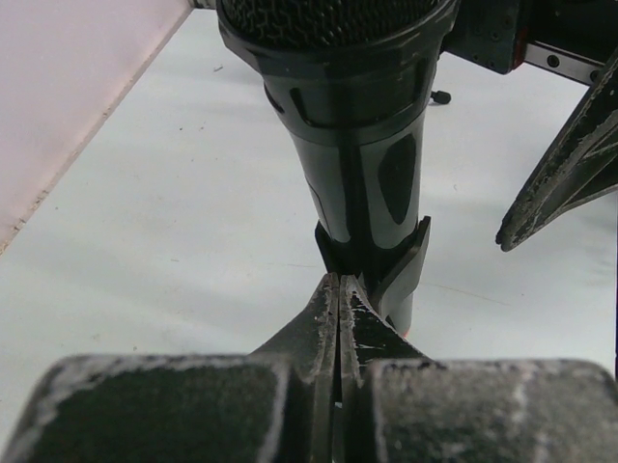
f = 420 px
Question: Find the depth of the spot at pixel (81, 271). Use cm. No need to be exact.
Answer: About 52 centimetres.

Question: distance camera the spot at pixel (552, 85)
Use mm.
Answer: Approximately 520 millimetres.

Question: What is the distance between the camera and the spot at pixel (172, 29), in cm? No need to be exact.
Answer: It's 77 centimetres away.

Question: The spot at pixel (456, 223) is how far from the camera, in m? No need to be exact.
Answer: About 0.45 metres.

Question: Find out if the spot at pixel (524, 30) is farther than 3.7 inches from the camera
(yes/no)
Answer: yes

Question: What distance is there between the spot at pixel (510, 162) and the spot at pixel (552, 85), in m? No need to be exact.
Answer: Somewhere around 0.15 metres.

